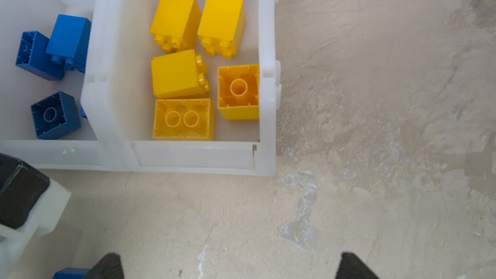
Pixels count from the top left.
> The blue lego at 54,112 should sit in the middle of the final image. Adding canvas is not allowed, only trimming: which side, left or right?
Right
> Suppose the blue lego at 54,112 were carried across to the other side of the gripper. Would the gripper then be to the left of it, as the camera sees it?
Yes
> A graduated filter darkens the photo progressively toward its bottom edge. Which of the blue lego at 54,112 or the large yellow lego at 178,70 gets darkened more?
The blue lego
> Working up from the photo's lower edge, would the large yellow lego at 178,70 be met later than the blue lego at 54,112?
Yes
